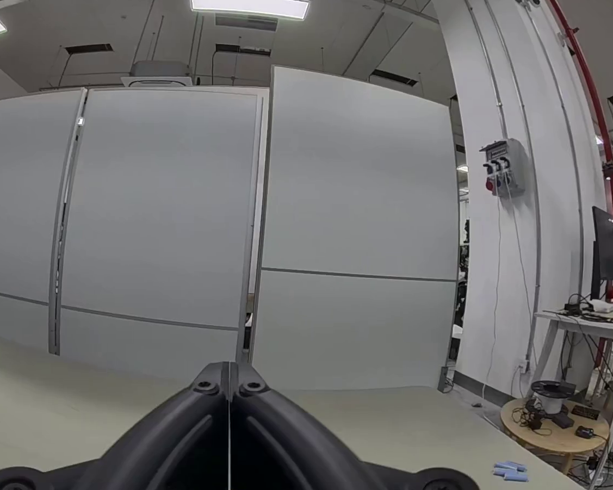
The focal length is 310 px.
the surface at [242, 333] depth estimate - 55.9 in.
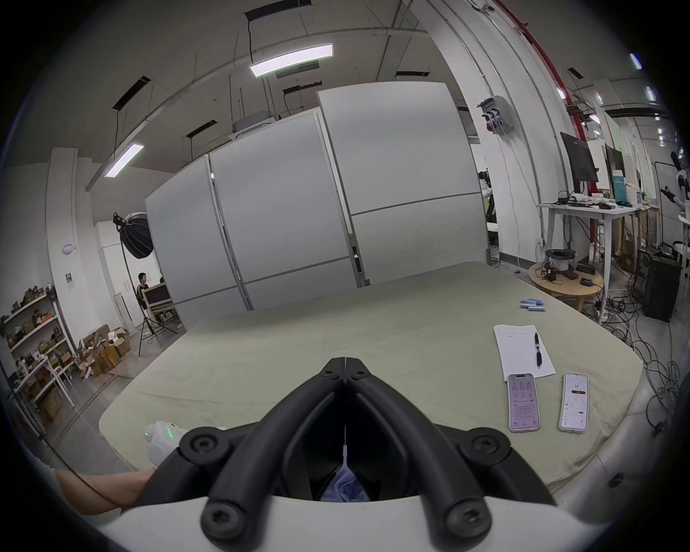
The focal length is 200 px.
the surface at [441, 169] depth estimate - 54.5 in.
